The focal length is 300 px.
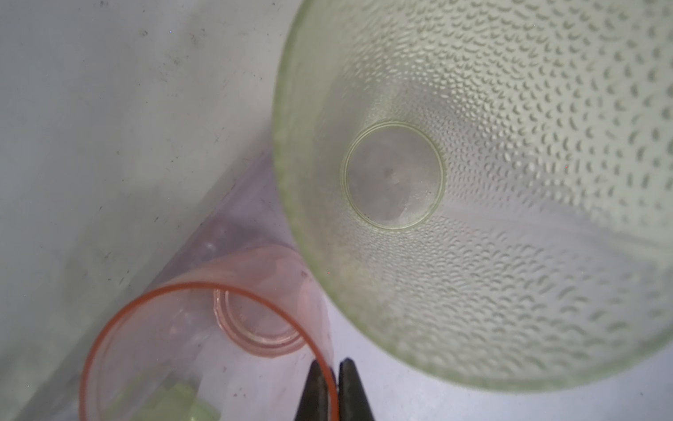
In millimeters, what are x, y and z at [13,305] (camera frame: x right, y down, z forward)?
(-182, 50, 167)

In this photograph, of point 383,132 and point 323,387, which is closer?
point 323,387

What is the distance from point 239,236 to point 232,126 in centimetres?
5.6

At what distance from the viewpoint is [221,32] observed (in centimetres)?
16.0

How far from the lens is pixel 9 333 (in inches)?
6.59

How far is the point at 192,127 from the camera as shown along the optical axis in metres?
0.162

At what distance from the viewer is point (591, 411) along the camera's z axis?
163mm

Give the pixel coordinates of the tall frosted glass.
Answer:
(506, 163)

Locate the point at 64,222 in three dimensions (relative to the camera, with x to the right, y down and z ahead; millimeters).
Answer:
(-152, 6, 165)

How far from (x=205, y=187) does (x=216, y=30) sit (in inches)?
3.14

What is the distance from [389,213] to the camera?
0.530 feet

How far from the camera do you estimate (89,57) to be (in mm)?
161

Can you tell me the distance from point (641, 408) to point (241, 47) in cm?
27.8

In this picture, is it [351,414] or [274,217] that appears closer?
[351,414]

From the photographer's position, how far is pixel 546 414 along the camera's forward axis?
6.44 inches

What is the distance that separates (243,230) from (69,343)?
0.116 meters

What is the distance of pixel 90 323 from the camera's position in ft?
0.548

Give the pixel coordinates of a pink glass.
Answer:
[192, 357]
